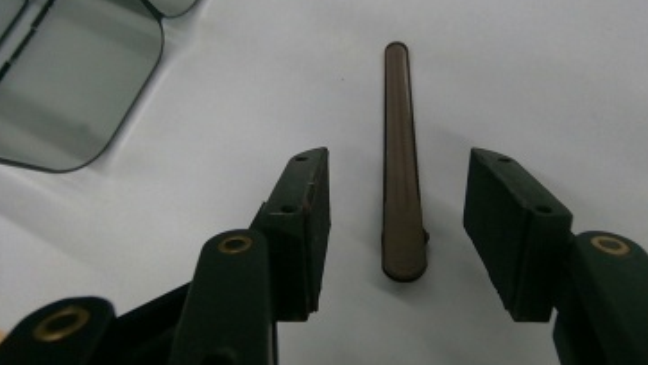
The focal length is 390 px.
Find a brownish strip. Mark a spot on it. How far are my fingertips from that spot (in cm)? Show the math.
Where the fingertips would meet: at (397, 188), depth ~ 11.2 cm
Brownish strip: at (405, 260), depth ~ 12.1 cm
Ahead = object depth - fingertip depth = 12.1 - 11.2 = 0.9 cm
Right of the fingertips ~ 0.3 cm
Down from the fingertips ~ 2.3 cm
Distance = sqrt(ahead**2 + right**2 + down**2) = sqrt(0.9**2 + 0.3**2 + 2.3**2) = 2.5 cm
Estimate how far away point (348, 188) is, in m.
0.129
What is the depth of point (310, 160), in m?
0.096
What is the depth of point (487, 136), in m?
0.130
